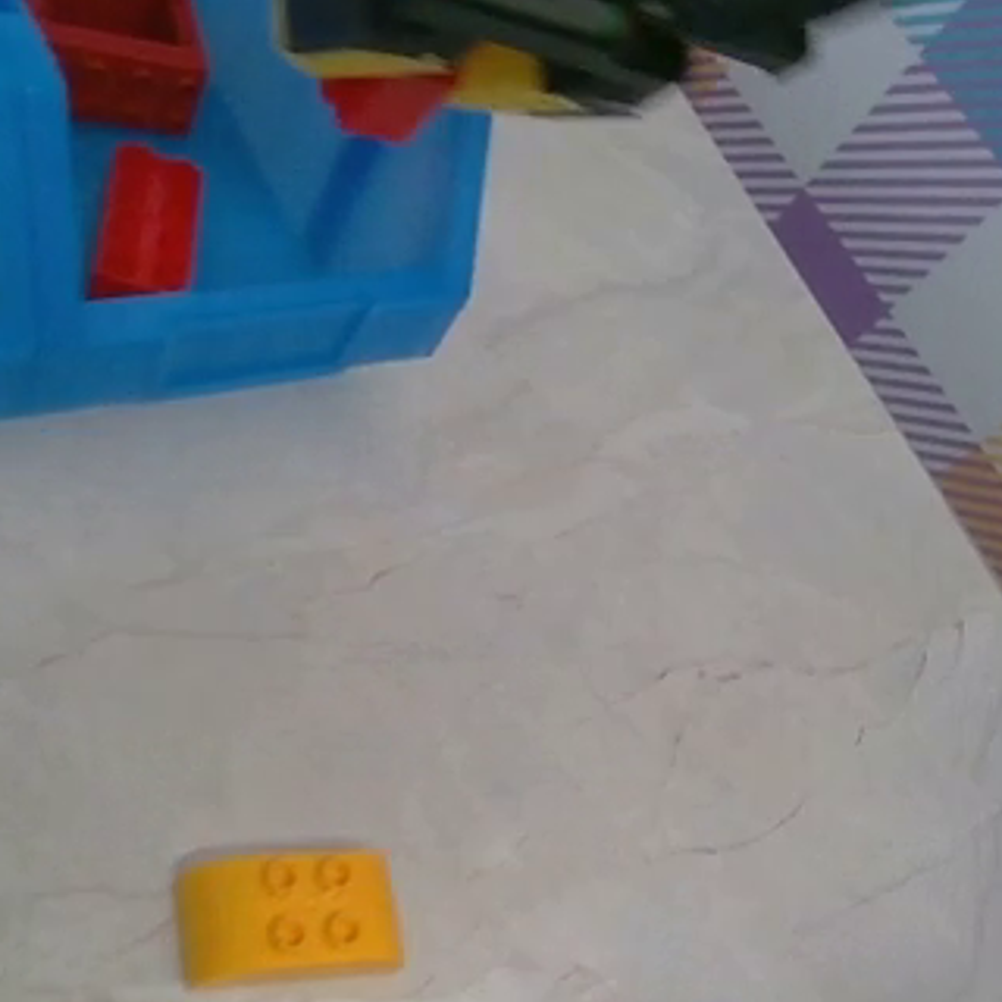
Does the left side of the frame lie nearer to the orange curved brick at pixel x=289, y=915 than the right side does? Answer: Yes.
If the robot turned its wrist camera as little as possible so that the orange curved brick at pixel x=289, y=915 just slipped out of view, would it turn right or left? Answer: Right.
